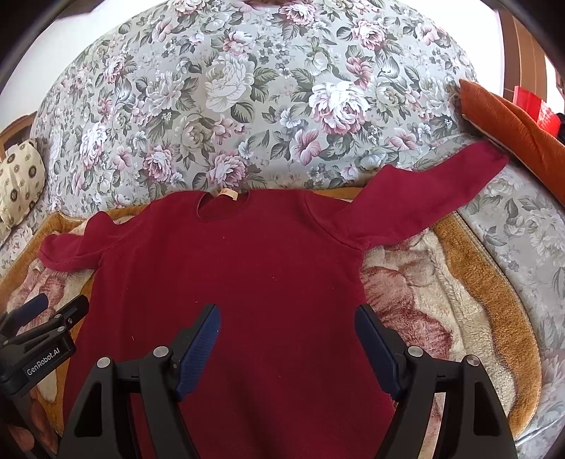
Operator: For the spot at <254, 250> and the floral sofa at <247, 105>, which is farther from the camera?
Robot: the floral sofa at <247, 105>
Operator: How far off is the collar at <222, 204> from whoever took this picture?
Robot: roughly 14.2 inches
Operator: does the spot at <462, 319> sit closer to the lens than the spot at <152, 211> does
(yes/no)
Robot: yes
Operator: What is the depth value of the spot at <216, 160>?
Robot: roughly 14.7 inches
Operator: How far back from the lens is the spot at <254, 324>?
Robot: roughly 7.3 inches
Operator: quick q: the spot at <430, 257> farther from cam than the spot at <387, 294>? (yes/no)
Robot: yes
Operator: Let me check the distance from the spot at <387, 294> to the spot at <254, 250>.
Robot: roughly 6.2 inches
